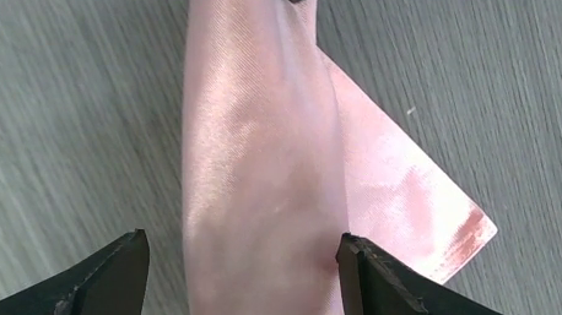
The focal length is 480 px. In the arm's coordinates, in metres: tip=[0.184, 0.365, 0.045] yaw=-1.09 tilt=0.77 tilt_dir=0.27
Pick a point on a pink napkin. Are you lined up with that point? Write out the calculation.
Pink napkin: pixel (296, 162)
Spot straight below the gripper: (244, 249)
Error right in the image ≈ 0.015 m
Error up in the image ≈ 0.027 m
Image right, in the arm's axes = (cos(yaw), sin(yaw)) = (cos(-1.09), sin(-1.09)) = (0.462, -0.887)
Image up, in the arm's axes = (-sin(yaw), cos(yaw)) = (0.887, 0.462)
Move = error right * image right + error up * image up = 0.015 * (0.462, -0.887) + 0.027 * (0.887, 0.462) = (0.031, -0.001) m
New position = tip + move = (0.184, 0.365) + (0.031, -0.001) = (0.215, 0.364) m
Distance to move = sqrt(0.031^2 + (-0.001)^2) = 0.031 m
Lined up (within 0.02 m)? 0.031 >= 0.02, so no
